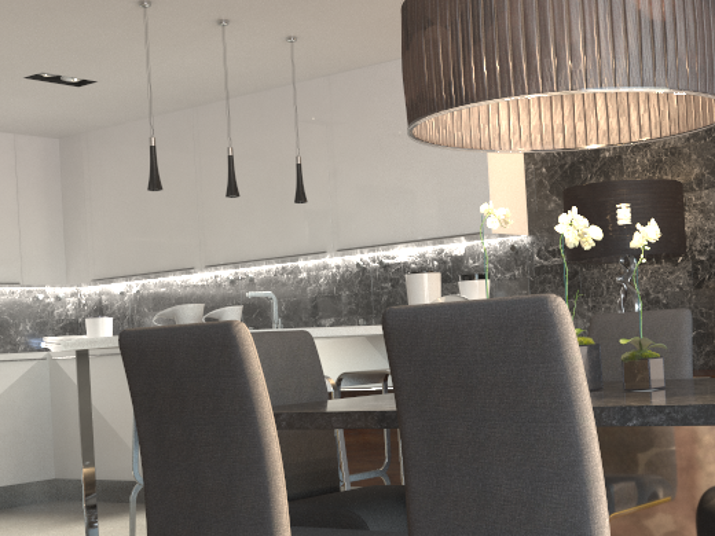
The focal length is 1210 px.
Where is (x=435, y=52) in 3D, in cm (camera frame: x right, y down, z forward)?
(18, -48, 273)

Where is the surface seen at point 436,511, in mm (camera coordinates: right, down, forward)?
(134, 414, 2036)

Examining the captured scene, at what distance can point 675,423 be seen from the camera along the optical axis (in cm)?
216

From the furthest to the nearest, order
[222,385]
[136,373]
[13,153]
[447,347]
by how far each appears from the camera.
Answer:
[13,153] > [136,373] > [222,385] > [447,347]

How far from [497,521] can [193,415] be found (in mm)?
722

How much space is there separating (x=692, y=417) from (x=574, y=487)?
15.6 inches

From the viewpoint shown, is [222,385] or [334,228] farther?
[334,228]

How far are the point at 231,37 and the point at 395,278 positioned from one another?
5.86 feet

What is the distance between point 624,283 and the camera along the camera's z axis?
5.88m

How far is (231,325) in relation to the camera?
230 centimetres

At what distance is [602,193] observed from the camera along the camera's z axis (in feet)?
18.6

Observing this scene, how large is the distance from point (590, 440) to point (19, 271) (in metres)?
7.21

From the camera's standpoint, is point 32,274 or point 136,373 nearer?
point 136,373

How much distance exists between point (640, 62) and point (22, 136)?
677 centimetres

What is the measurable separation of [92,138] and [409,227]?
9.42 ft

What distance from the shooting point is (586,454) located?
1.84 meters

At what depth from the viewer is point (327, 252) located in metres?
7.18

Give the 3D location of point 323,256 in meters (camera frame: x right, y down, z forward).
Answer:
(-0.20, -0.07, 7.40)

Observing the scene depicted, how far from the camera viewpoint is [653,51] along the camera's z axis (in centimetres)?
257

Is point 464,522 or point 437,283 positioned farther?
point 437,283

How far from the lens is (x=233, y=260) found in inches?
303

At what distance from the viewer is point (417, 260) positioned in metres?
7.15

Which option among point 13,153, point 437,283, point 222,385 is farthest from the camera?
point 13,153
